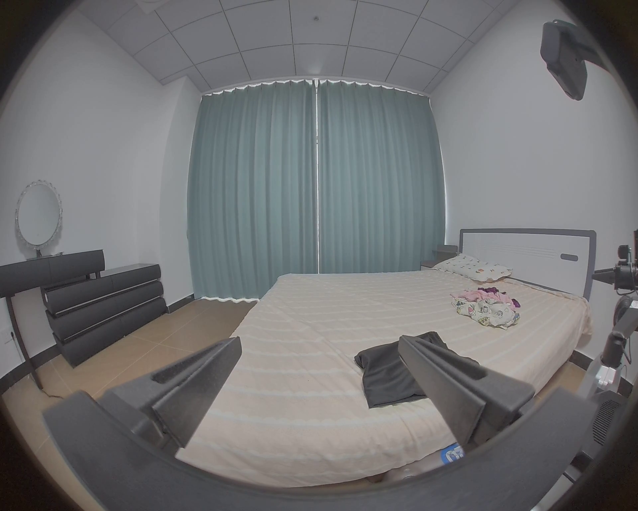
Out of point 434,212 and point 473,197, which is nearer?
point 473,197

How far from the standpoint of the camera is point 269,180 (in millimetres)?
1837

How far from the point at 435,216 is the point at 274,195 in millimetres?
2032

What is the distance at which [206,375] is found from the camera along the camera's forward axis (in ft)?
0.197

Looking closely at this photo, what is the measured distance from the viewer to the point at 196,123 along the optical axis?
65.97 inches

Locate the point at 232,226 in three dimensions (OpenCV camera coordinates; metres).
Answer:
(-0.999, -0.339, 1.888)

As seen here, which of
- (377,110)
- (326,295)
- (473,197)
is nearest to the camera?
(326,295)

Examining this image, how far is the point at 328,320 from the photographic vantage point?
0.706 metres

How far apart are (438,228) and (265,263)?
224.1cm

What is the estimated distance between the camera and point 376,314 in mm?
743

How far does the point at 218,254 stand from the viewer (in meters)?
1.923

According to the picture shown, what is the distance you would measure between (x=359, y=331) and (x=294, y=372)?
300 millimetres

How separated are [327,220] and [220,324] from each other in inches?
59.93

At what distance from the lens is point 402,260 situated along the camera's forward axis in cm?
200.1

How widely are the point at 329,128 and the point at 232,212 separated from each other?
1.520 metres

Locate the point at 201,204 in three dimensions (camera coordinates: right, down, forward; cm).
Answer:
(-142.5, -62.4, 183.2)

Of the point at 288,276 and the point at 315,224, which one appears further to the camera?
the point at 315,224

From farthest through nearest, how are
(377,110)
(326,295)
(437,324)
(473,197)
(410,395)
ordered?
(377,110) > (473,197) > (326,295) > (437,324) > (410,395)

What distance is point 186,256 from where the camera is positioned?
6.041ft

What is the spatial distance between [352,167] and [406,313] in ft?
5.601

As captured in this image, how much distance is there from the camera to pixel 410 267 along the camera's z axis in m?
2.014

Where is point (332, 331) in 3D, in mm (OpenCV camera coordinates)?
(55, 285, 617)
